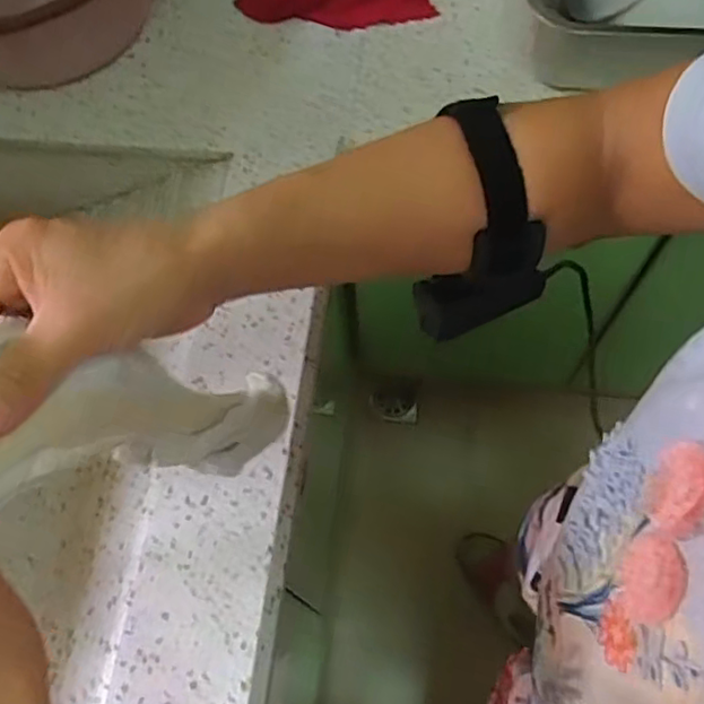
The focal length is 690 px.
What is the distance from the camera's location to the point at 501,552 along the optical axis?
1.173 metres

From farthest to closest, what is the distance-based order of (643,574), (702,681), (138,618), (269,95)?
(269,95) > (138,618) > (643,574) > (702,681)

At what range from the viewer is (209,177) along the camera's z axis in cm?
70.8

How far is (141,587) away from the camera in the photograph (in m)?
0.533

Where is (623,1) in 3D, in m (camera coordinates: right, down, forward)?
(0.272, -0.352, 0.663)

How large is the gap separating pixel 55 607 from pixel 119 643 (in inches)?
4.12

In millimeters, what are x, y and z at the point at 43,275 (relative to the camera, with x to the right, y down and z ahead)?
(-118, -30, 263)

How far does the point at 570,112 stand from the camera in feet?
1.047

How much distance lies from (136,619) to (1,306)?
1.074ft

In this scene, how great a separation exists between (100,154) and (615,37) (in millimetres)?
524

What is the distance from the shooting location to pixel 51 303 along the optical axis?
10.31 inches

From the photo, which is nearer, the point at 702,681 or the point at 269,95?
the point at 702,681

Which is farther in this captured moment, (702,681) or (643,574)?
(643,574)

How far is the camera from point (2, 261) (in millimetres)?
271

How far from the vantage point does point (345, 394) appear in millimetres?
1317

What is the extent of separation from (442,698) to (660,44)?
3.113ft

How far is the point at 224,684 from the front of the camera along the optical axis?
50.7 centimetres

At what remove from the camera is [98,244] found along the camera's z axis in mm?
263

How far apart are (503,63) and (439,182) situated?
0.494 metres

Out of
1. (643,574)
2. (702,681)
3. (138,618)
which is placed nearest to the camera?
(702,681)

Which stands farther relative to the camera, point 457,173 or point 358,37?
point 358,37

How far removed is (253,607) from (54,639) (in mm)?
173

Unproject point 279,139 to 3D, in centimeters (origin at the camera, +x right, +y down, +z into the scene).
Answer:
(-7.4, -22.0, 69.2)
